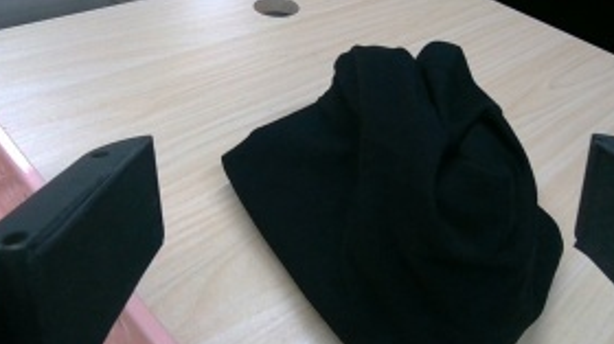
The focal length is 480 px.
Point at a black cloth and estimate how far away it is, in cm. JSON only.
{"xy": [384, 180], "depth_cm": 20.5}
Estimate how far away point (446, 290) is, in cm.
18.6
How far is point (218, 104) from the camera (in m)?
0.372
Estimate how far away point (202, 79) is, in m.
0.395
